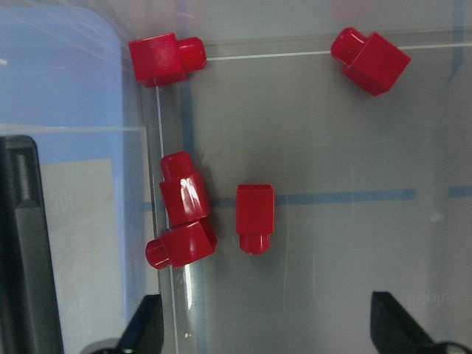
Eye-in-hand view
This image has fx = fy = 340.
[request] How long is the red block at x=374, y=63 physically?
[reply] 5.7 centimeters
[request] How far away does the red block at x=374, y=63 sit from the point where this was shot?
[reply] 26.7 centimeters
